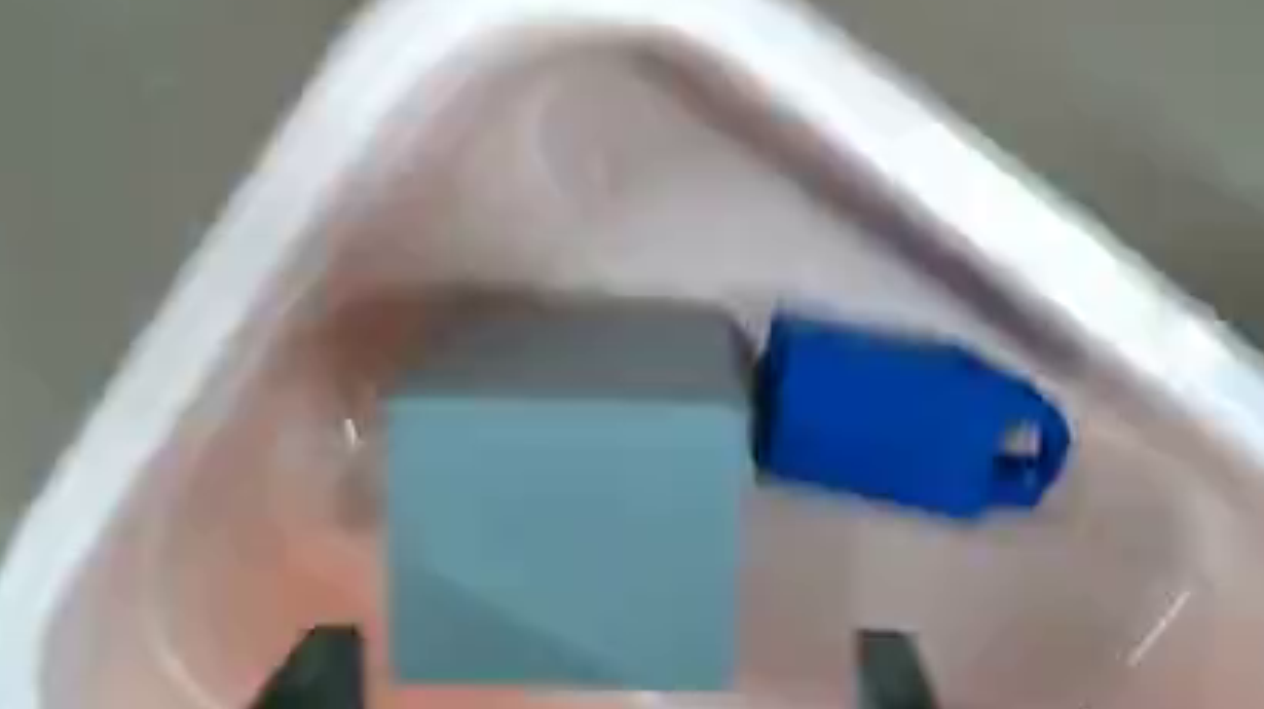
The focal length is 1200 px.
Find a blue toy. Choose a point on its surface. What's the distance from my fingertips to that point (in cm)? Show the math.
Where the fingertips would meet: pixel (614, 676), depth ≈ 15.6 cm
Blue toy: pixel (914, 423), depth ≈ 34.2 cm
Forward = object depth − fingertip depth = 34.2 − 15.6 = 18.6 cm
Right of the fingertips ≈ 7.6 cm
Down from the fingertips ≈ -1.2 cm
Distance = √(forward² + right² + down²) = √(18.6² + 7.6² + (-1.2)²) = 20.1 cm
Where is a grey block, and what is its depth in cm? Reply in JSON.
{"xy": [565, 491], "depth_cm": 27.9}
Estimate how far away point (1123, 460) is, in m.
0.38
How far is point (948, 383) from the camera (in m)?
0.34
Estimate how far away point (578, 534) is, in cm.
28.1
